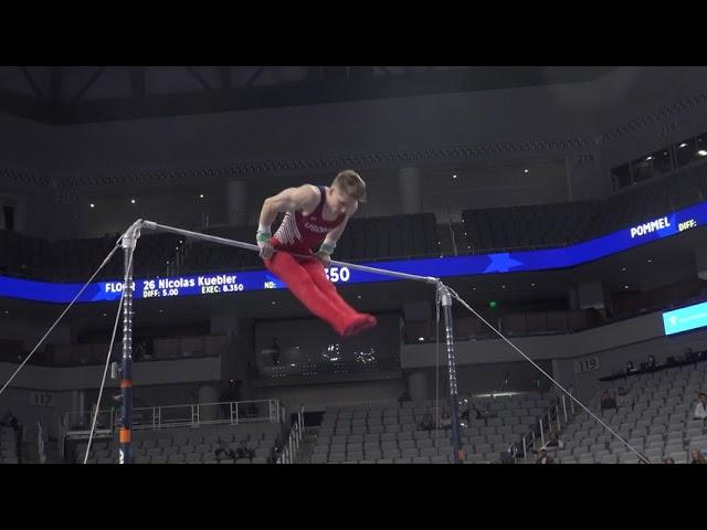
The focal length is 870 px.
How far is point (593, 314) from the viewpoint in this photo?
23.1m

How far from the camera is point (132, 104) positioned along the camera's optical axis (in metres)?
24.7

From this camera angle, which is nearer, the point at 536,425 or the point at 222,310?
the point at 536,425

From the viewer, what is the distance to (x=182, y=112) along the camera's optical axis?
81.4 ft

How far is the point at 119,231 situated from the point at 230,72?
6.02 meters

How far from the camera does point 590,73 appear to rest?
2377 cm

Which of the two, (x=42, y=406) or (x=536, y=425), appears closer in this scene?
(x=536, y=425)

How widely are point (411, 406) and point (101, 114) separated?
12.1 metres

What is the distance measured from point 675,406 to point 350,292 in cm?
904

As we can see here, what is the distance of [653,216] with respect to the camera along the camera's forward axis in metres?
20.4

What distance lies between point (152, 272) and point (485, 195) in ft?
34.4

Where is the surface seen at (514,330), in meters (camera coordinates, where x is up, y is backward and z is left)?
(-1.73, -22.83, -4.22)

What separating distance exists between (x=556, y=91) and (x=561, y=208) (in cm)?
341

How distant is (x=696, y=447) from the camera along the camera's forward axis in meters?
13.6

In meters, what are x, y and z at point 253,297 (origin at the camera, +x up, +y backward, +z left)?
(-0.86, -22.95, 2.64)

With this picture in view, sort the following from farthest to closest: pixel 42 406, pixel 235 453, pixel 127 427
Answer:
1. pixel 42 406
2. pixel 235 453
3. pixel 127 427

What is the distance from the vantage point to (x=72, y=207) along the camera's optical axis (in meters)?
25.0

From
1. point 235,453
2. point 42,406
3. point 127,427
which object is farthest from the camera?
point 42,406

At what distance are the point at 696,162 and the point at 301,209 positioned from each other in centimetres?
1691

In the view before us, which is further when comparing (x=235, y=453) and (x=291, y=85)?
(x=291, y=85)

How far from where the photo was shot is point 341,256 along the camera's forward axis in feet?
73.9

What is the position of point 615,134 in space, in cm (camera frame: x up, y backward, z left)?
(363, -2412, -728)

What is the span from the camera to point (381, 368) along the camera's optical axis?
81.9 ft
